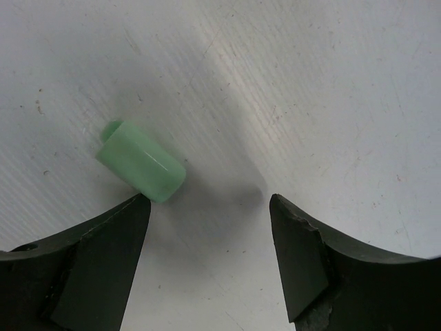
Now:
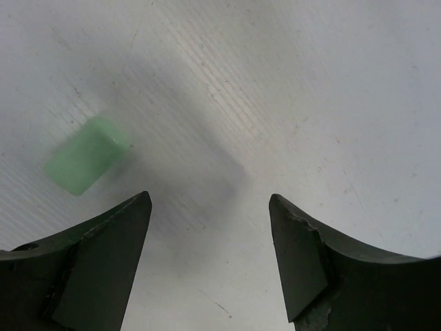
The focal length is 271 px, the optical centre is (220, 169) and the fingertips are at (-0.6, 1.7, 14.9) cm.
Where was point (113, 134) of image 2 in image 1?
[169, 145]
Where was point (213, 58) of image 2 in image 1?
[286, 79]
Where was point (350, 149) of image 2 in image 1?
[409, 189]
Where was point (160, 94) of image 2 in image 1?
[225, 110]
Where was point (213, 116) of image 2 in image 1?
[273, 139]
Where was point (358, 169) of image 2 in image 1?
[414, 210]
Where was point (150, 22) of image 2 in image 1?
[227, 34]
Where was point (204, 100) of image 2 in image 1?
[268, 121]
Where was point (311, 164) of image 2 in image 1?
[365, 199]
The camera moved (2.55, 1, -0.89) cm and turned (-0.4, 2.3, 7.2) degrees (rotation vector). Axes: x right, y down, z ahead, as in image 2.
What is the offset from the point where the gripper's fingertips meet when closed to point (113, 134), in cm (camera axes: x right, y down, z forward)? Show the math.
Same point in image 1: (169, 145)
Lens distortion: small
Corrected for the turn = (169, 145) rotated by (0.4, -2.3, -7.2) degrees = (155, 150)
Shift in x = 155 - 113 = 42 px
Pixels from centre = 155 - 220 = -65 px
Depth = (focal length * move right - pixels from centre * move ahead) / shift = (271 * 2.55 - (-65) * (-0.89)) / 42 = (691.05 - 57.85) / 42 = 633.2 / 42 = 15.1 cm
Right of the camera = (x - centre x) * depth / focal length = (113 - 220) * 15.1 / 271 = -6.0 cm
Down from the camera = (y - centre y) * depth / focal length = (134 - 169) * 15.1 / 271 = -2.0 cm
Offset = (right, down, depth) - fingertips = (-6.0, -2.0, 15.1) - (-0.6, 1.7, 14.9) = (-5.4, -3.7, 0.2) cm
Between the fingers? no
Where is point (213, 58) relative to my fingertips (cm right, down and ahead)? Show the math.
Same point in image 1: (286, 79)
Lens distortion: small
Corrected for the turn = (286, 79) rotated by (0.4, -2.3, -7.2) degrees = (263, 71)
Shift in x = 263 - 213 = 50 px
Pixels from centre = 263 - 220 = 43 px
Depth = (focal length * move right - pixels from centre * move ahead) / shift = (271 * 2.55 - 43 * (-0.89)) / 50 = (691.05 - (-38.27)) / 50 = 729.32 / 50 = 14.6 cm
Right of the camera = (x - centre x) * depth / focal length = (213 - 220) * 14.6 / 271 = -0.4 cm
Down from the camera = (y - centre y) * depth / focal length = (58 - 169) * 14.6 / 271 = -6.0 cm
Offset = (right, down, depth) - fingertips = (-0.4, -6.0, 14.6) - (-0.6, 1.7, 14.9) = (0.2, -7.7, -0.3) cm
Between the fingers? no
